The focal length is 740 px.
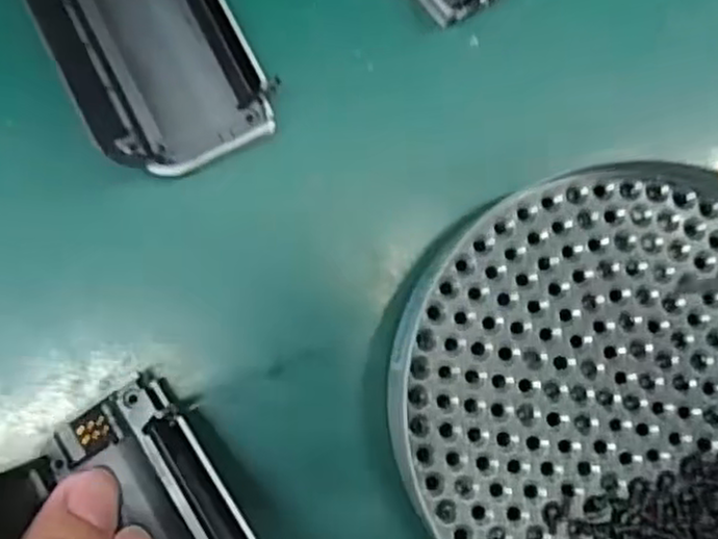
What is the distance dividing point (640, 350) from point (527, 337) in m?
0.028

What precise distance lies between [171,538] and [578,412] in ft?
0.327

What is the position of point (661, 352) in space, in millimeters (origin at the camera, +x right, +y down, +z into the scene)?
(72, 20, 189)

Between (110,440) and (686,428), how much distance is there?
0.451 ft

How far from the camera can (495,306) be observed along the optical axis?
0.604 ft

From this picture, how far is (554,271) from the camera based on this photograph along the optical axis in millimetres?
187

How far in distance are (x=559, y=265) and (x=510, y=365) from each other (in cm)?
2.7

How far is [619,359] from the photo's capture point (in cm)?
18.8

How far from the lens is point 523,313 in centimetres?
18.5

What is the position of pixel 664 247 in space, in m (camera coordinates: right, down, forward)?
(0.074, -0.006, 0.191)

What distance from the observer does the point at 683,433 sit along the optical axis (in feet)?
0.620

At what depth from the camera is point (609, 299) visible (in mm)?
189

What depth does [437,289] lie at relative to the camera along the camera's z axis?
0.598 feet

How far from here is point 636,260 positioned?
0.191 metres

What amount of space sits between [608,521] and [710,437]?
3.2cm

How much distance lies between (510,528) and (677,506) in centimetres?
3.9

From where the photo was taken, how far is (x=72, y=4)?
17.4 cm

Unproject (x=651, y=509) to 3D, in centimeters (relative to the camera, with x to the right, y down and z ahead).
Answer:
(6.7, 5.6, 18.4)
